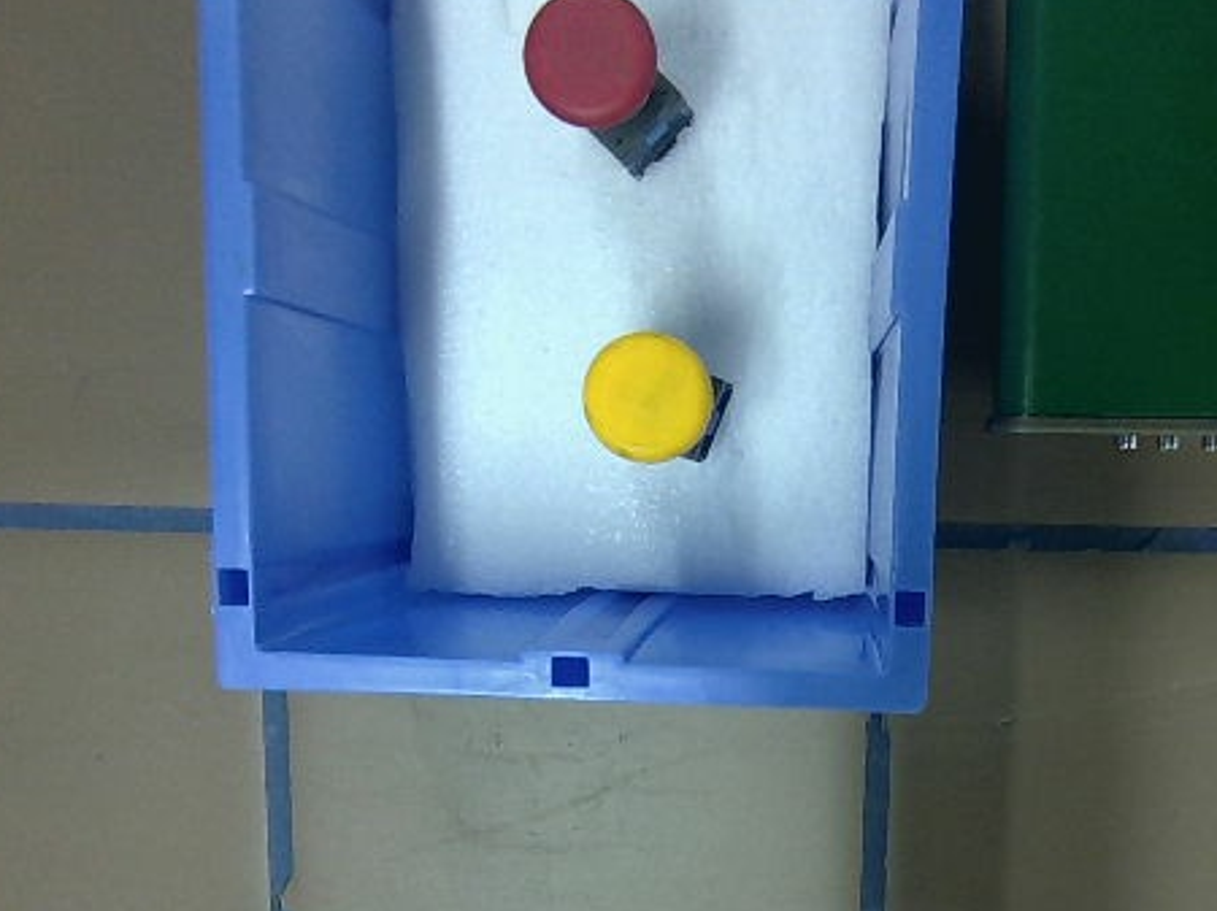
For a two-finger grasp, how wide is the yellow cap? Tell me briefly.
About 3.8cm across.

What's the depth of the yellow cap in this frame? Tell me briefly.
37.0cm.

